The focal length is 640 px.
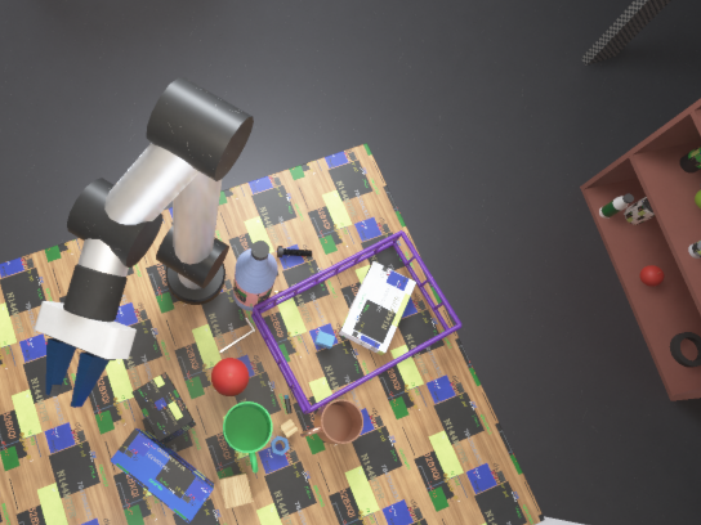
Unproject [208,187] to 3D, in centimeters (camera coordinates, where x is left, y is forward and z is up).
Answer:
(19.2, 84.6, 10.2)

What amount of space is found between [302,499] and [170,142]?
0.77 metres

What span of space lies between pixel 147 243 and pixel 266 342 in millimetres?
437

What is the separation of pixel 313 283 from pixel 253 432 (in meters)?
0.32

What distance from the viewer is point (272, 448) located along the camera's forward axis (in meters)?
1.21

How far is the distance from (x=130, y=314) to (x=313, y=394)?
39.9 centimetres

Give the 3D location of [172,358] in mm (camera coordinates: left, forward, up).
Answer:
(352, 1234, -190)

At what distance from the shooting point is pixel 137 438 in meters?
0.98

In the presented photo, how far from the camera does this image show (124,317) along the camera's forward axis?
1237mm

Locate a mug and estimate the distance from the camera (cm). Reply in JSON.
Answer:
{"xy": [248, 429], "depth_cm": 122.2}

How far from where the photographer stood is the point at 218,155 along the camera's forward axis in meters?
0.73

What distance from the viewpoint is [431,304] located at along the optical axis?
4.467ft

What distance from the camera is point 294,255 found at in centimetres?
133.0

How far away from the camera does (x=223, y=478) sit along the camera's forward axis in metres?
1.19

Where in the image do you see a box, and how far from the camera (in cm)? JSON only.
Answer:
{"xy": [164, 408], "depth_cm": 104.6}

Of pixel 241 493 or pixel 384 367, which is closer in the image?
pixel 241 493

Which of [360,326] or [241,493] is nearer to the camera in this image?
[241,493]

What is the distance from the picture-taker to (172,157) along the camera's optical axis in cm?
76.3
